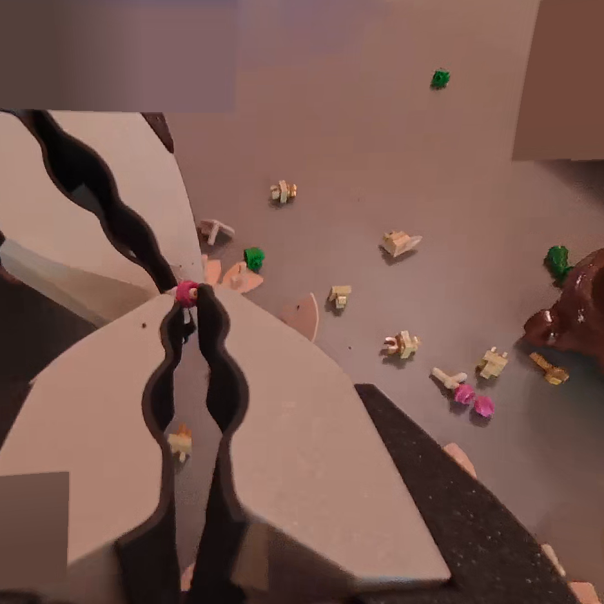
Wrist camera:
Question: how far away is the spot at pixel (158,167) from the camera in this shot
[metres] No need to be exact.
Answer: roughly 0.16m

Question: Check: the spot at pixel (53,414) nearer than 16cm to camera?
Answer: yep

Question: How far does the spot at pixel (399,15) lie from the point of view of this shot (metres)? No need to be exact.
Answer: roughly 0.42m

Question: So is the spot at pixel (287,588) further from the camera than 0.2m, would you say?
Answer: nope

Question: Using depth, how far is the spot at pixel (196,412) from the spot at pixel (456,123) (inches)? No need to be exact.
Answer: roughly 9in

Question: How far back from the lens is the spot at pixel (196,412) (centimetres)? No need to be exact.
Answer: roughly 19cm

